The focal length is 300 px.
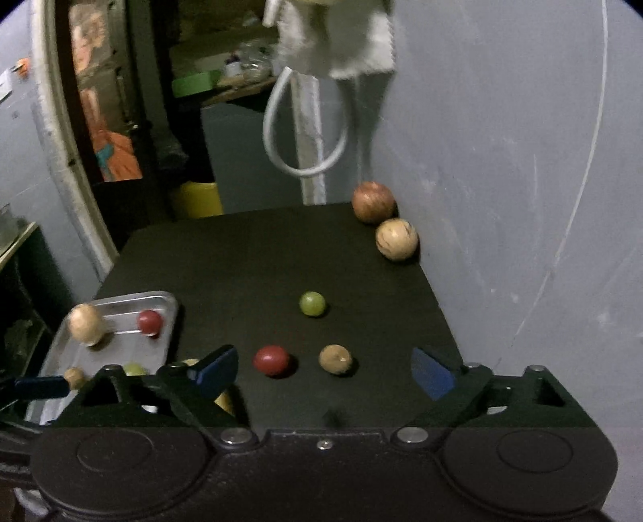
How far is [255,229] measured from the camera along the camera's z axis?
0.47 metres

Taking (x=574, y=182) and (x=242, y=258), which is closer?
(x=574, y=182)

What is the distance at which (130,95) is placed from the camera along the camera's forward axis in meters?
1.03

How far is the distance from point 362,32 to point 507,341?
17.41 inches

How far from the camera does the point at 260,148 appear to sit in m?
1.04

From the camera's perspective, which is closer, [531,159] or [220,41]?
[531,159]

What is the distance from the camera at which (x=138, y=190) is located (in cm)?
139.5

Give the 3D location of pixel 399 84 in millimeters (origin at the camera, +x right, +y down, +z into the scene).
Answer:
(102, -269, 346)

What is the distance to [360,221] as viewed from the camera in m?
0.47

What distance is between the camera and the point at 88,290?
2.894 ft

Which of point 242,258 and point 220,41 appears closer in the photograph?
point 242,258

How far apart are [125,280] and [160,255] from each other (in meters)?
0.07

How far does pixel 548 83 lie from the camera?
0.353ft

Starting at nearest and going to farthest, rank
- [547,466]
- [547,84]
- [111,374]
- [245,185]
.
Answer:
[547,466] → [111,374] → [547,84] → [245,185]

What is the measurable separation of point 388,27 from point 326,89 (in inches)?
12.12

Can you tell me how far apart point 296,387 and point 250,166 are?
39.87 inches

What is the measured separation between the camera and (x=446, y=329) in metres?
0.30

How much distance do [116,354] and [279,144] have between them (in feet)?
3.14

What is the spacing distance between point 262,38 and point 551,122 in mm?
2003

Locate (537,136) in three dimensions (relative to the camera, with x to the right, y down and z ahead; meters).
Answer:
(0.129, -0.086, 0.134)

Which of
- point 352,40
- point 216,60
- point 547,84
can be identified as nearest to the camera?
point 547,84

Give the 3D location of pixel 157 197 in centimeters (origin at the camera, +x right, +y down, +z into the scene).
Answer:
(-91.5, -43.6, 140.6)

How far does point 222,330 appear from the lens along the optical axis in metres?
0.32
